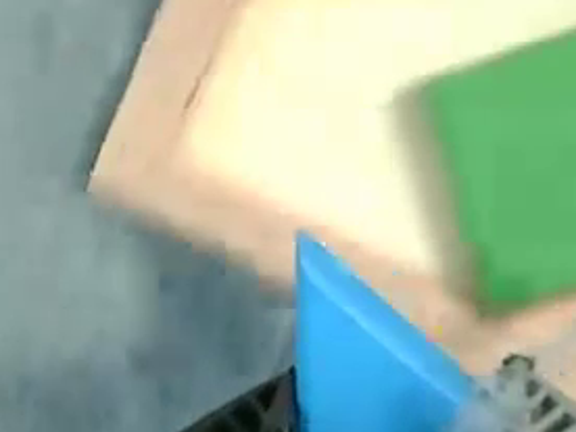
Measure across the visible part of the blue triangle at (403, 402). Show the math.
Physical span ≈ 2.1 cm
Edge pixels: (299, 402), (466, 402)
Span in the image = 466 - 299 = 167 px
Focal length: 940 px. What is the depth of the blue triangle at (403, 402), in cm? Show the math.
Depth = focal length * physical span / span in the image = 940 * 2.1 / 167 = 11.8 cm
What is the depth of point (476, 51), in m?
0.135
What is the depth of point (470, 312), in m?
0.145
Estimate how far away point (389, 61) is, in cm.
13.7
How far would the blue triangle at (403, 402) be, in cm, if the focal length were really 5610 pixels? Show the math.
Depth = focal length * physical span / span in the image = 5610 * 2.1 / 167 = 70.5 cm
